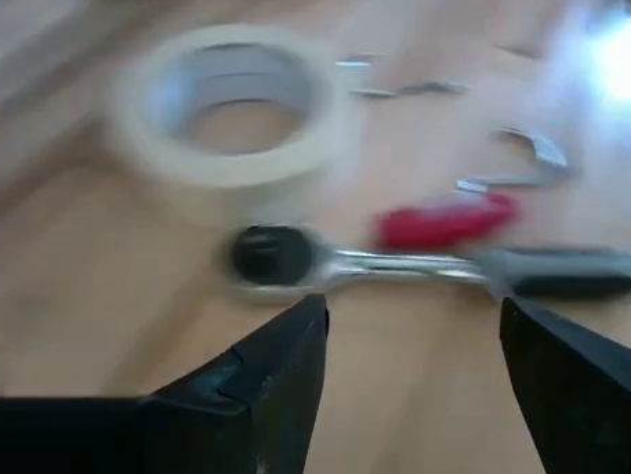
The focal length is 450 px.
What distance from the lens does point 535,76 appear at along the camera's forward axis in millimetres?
293

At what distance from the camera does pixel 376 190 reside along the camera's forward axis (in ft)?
0.78

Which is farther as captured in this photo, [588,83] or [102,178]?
[588,83]

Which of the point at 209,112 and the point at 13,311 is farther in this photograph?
the point at 209,112

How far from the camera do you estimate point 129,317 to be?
7.89 inches

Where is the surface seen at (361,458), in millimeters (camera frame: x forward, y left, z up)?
(169, -18, -85)

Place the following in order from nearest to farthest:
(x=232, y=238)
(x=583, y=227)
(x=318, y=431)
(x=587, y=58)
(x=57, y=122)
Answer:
(x=318, y=431), (x=232, y=238), (x=583, y=227), (x=57, y=122), (x=587, y=58)

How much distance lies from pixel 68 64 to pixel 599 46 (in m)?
0.37

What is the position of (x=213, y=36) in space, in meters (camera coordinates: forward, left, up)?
(0.244, 0.054, 0.107)

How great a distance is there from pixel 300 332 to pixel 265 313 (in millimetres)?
119

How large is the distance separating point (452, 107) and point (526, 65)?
0.08m

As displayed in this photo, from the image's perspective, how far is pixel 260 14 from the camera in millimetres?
323

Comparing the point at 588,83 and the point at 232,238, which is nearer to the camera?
the point at 232,238

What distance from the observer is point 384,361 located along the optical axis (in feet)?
0.62

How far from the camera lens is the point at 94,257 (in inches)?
8.52

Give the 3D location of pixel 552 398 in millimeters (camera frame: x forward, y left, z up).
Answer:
(75, -42, -29)

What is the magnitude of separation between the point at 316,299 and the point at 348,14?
0.28 m

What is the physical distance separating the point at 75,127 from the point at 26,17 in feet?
0.38

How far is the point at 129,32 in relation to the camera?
308 mm

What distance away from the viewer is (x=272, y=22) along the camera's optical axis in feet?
1.04

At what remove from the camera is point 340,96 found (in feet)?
0.74

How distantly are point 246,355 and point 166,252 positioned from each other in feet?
0.51

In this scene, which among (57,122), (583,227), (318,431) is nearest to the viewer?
(318,431)
